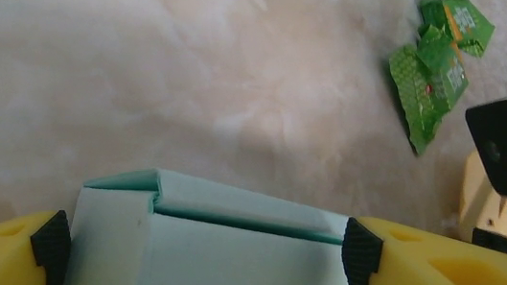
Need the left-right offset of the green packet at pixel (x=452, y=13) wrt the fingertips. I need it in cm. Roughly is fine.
right 18
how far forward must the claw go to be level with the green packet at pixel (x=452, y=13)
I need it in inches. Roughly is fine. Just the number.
8
